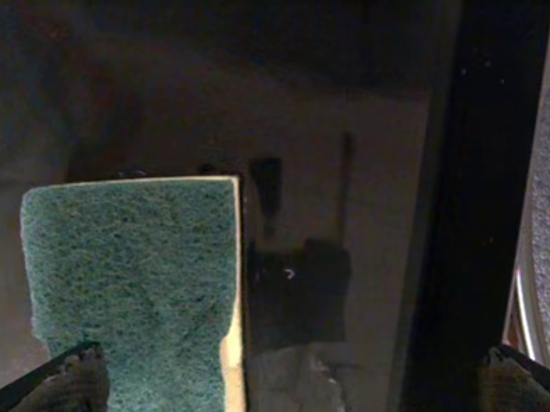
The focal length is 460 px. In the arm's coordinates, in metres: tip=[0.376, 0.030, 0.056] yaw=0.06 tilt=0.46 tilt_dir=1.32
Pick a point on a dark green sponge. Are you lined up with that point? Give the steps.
Dark green sponge: at (129, 242)
Spot straight below the gripper: (264, 302)
Gap right in the picture ≈ -0.038 m
Gap up in the picture ≈ 0.025 m
Picture right, in the arm's axes = (cos(yaw), sin(yaw)) = (cos(0.06), sin(0.06)) = (0.998, 0.060)
Picture up, in the arm's axes = (-sin(yaw), cos(yaw)) = (-0.060, 0.998)
Move = gap right × picture right + gap up × picture up = -0.038 × (0.998, 0.060) + 0.025 × (-0.060, 0.998) = (-0.039, 0.023) m
New position = tip + move = (0.376, 0.030) + (-0.039, 0.023) = (0.337, 0.053) m
Length of the move = √((-0.039)² + 0.023²) = 0.045 m
Lined up (within 0.02 m)? 0.045 ≥ 0.02, so no
